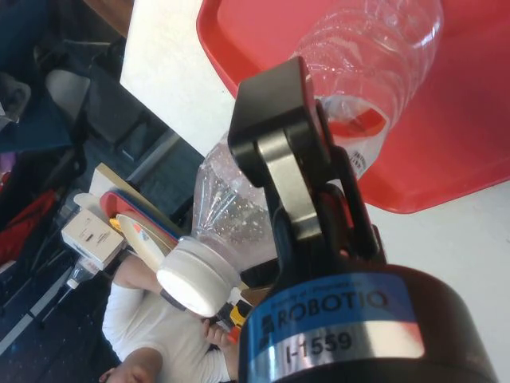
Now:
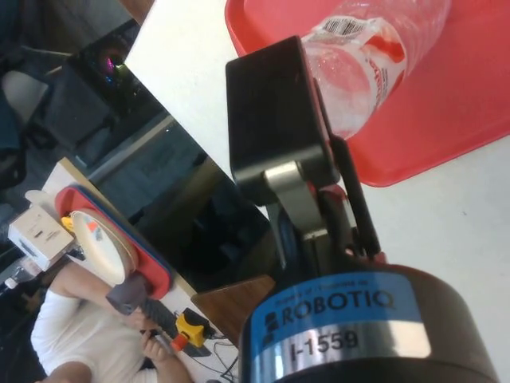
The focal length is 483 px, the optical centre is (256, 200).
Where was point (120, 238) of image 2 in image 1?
[163, 239]
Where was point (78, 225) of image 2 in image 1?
[125, 226]
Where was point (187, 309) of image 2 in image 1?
[240, 301]
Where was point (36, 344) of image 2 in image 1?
[107, 334]
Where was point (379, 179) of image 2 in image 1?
[400, 203]
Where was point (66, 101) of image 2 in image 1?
[102, 100]
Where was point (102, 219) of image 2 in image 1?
[144, 222]
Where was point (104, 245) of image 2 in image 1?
[151, 244]
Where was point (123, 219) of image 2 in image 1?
[165, 218]
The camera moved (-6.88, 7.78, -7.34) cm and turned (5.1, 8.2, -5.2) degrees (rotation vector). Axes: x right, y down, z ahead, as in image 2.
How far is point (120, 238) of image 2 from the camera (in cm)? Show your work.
Match in image 1: (163, 239)
Lens distortion: small
Corrected for the turn = (163, 239) rotated by (-5.1, -8.2, 5.2) degrees = (82, 273)
Parallax in x = 82 − 120 = -38 px
Pixels from centre = 82 − 256 = -174 px
Depth = (focal length × move right − pixels from centre × move ahead) ÷ parallax = (483 × (-6.88) − (-174) × (-7.34)) ÷ (-38) = (-3323.04 − 1277.16) ÷ (-38) = -4600.2 ÷ (-38) = 121.1 cm
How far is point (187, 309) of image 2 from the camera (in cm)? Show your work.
Match in image 1: (240, 301)
Lens distortion: small
Corrected for the turn = (240, 301) rotated by (-5.1, -8.2, 5.2) degrees = (157, 344)
Parallax in y = 344 − 309 = 35 px
Pixels from centre = 344 − 200 = 144 px
Depth = (focal length × move down − pixels from centre × move ahead) ÷ parallax = (483 × 7.78 − 144 × (-7.34)) ÷ 35 = (3757.74 − (-1056.96)) ÷ 35 = 4814.7 ÷ 35 = 137.6 cm
